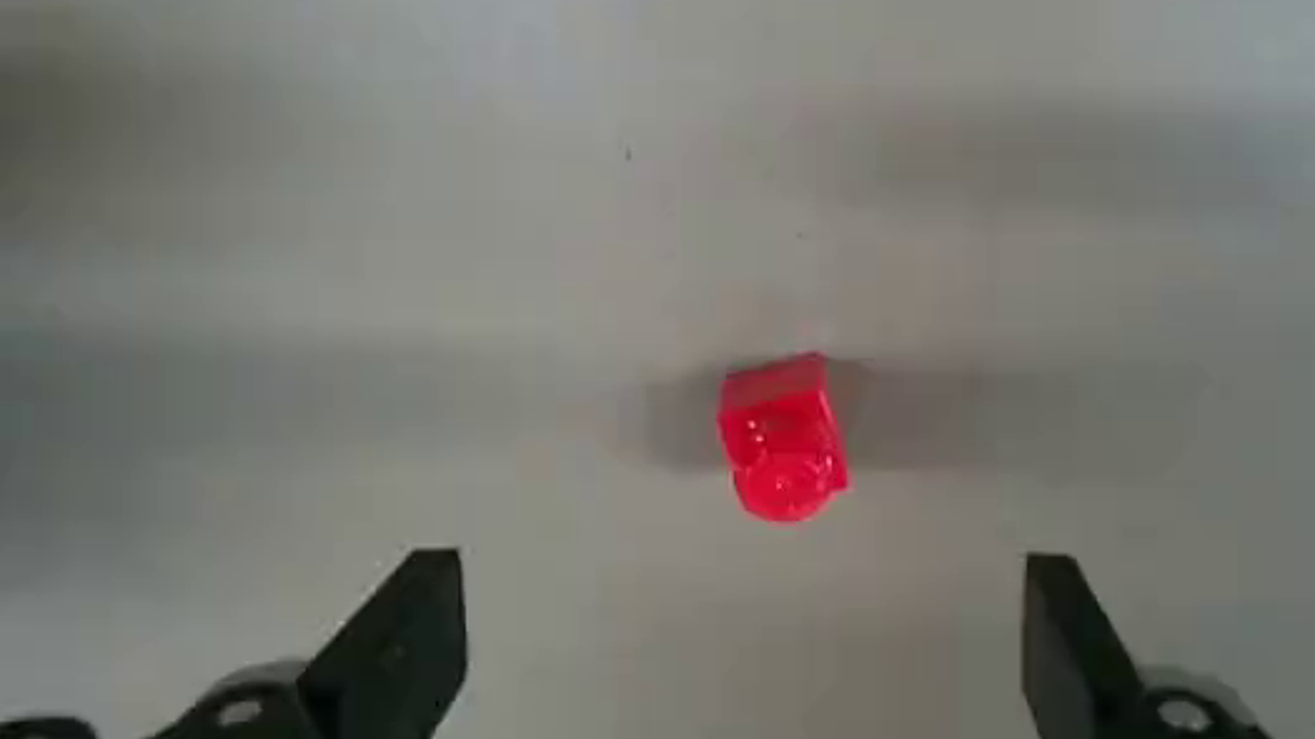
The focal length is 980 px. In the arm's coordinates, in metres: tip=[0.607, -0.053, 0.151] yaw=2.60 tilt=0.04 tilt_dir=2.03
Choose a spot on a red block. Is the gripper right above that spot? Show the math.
Red block: pixel (777, 422)
Spot straight below the gripper: (765, 342)
Offset right in the picture ~ 0.004 m
Offset up in the picture ~ -0.015 m
Picture right, in the arm's axes = (cos(yaw), sin(yaw)) = (cos(2.60), sin(2.60)) = (-0.857, 0.516)
Picture up, in the arm's axes = (-sin(yaw), cos(yaw)) = (-0.516, -0.857)
Move = offset right * picture right + offset up * picture up = 0.004 * (-0.857, 0.516) + (-0.015) * (-0.516, -0.857) = (0.004, 0.015) m
Target = tip + move = (0.607, -0.053) + (0.004, 0.015) = (0.611, -0.038) m
Length of the move = sqrt(0.004**2 + 0.015**2) = 0.016 m
Lined up (within 0.02 m)? 0.016 < 0.02, so yes
